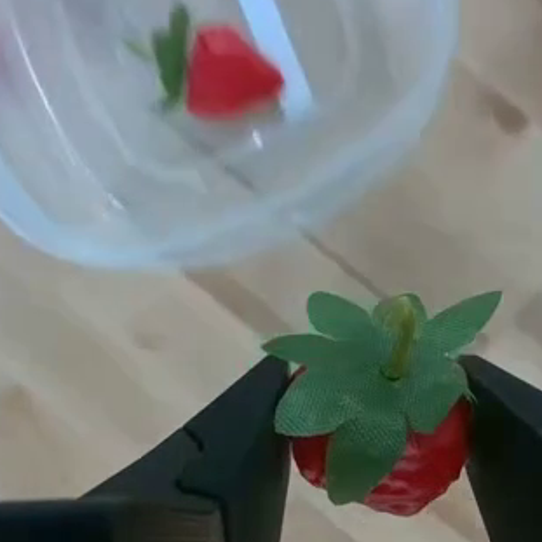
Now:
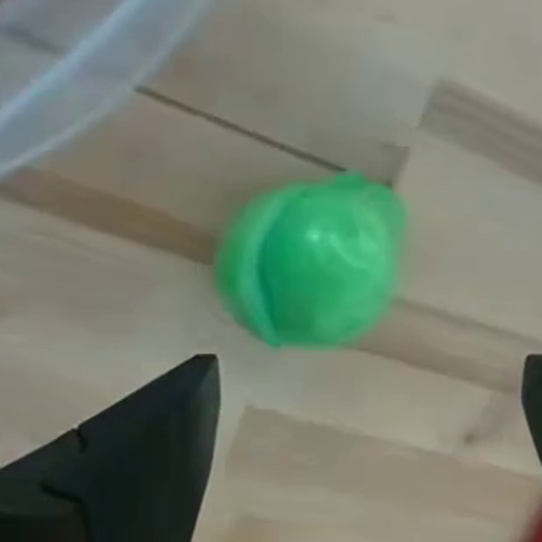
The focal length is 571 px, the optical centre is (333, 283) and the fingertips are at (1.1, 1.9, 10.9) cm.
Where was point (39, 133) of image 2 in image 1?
[236, 246]
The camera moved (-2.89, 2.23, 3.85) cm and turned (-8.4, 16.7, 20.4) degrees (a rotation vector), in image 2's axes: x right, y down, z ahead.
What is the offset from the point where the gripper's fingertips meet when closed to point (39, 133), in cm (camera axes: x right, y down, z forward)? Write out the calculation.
Same point in image 1: (236, 246)
Lens distortion: small
Without the rotation = (236, 246) rotated by (8.4, -16.7, -20.4) degrees = (26, 226)
Shift in y = 226 − 133 = 93 px
Pixels from centre = 226 − 283 = -57 px
Depth = (focal length × move down − pixels from centre × move ahead) ÷ shift = (571 × 2.23 − (-57) × 3.85) ÷ 93 = (1273.33 − (-219.45)) ÷ 93 = 1492.78 ÷ 93 = 16.1 cm
Right of the camera = (x − centre x) × depth ÷ focal length = (39 − 333) × 16.1 ÷ 571 = -8.3 cm
Down from the camera = (y − centre y) × depth ÷ focal length = (133 − 283) × 16.1 ÷ 571 = -4.2 cm
Offset = (right, down, depth) − fingertips = (-8.3, -4.2, 16.1) − (1.1, 1.9, 10.9) = (-9.4, -6.1, 5.2) cm
If I closed now, would that point be between the fingertips? no
